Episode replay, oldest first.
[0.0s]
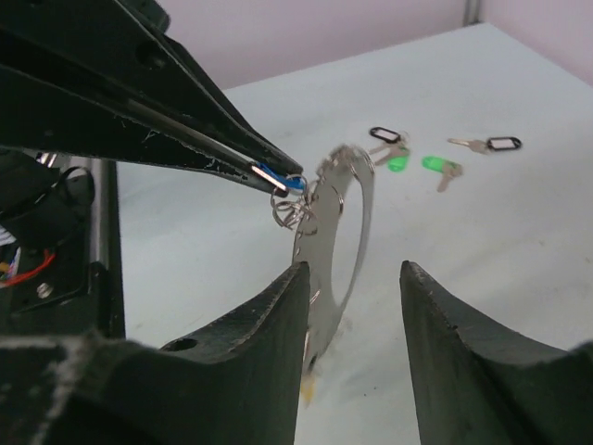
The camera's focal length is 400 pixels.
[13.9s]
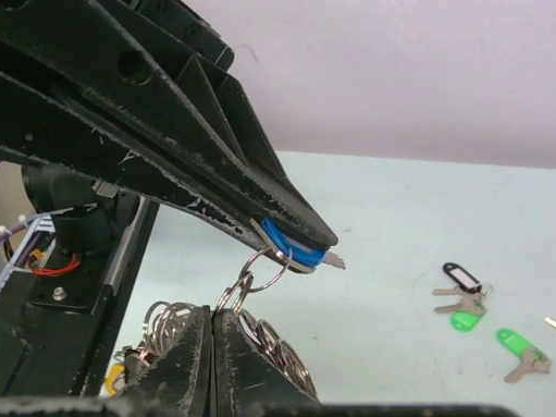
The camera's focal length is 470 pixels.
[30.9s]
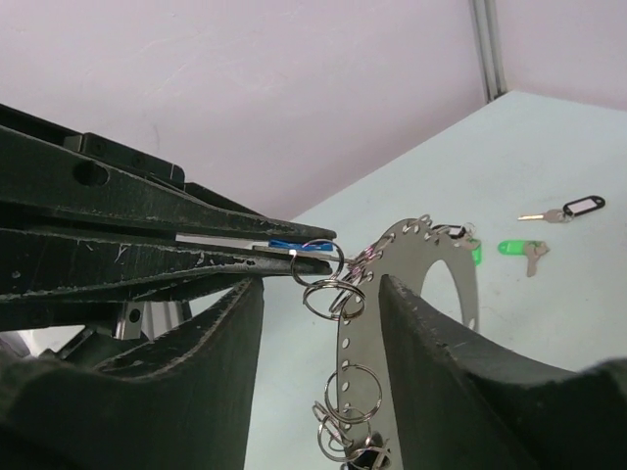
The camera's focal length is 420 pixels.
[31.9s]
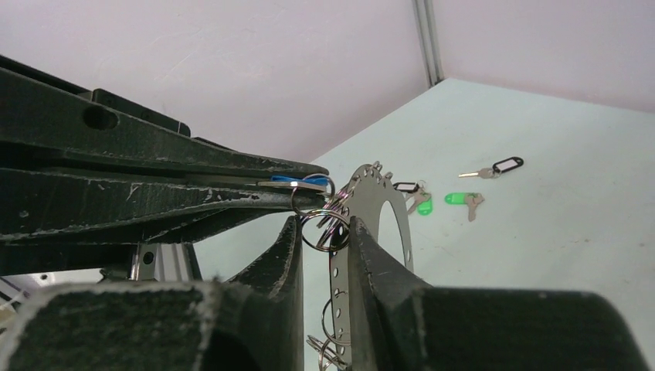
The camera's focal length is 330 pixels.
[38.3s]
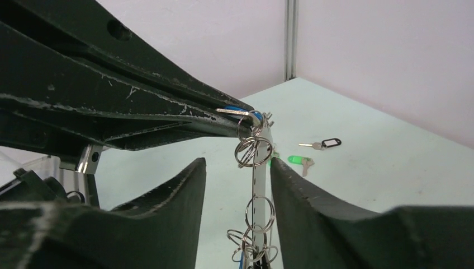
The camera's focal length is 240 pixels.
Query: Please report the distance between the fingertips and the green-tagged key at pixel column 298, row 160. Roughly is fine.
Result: approx. 0.39 m
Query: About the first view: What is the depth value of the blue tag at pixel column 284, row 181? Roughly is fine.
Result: approx. 0.16 m
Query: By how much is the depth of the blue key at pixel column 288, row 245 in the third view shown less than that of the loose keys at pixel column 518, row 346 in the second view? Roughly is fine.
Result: 0.31 m
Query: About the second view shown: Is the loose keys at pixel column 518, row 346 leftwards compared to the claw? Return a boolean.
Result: false
